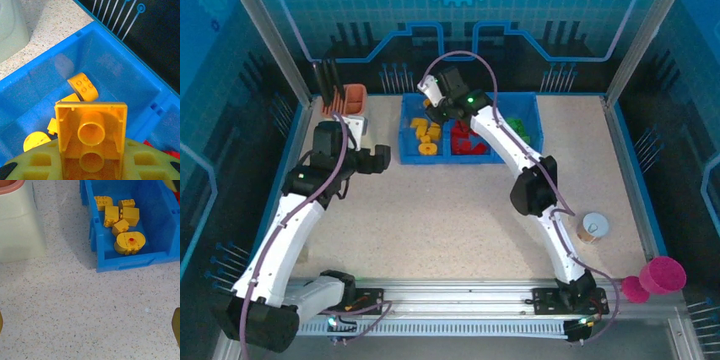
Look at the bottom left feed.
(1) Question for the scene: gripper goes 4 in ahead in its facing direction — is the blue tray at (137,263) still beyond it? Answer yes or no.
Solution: Yes
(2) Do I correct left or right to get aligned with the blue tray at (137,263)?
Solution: Right
